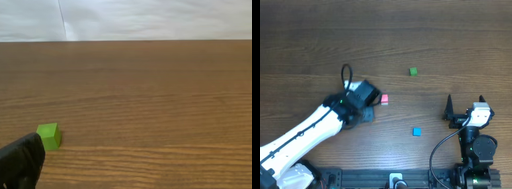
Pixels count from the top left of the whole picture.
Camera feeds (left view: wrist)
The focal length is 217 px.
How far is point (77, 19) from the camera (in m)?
0.594
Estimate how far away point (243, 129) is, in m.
0.336
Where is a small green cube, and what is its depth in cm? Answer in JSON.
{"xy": [49, 136], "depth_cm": 29.3}
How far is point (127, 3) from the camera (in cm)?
57.0
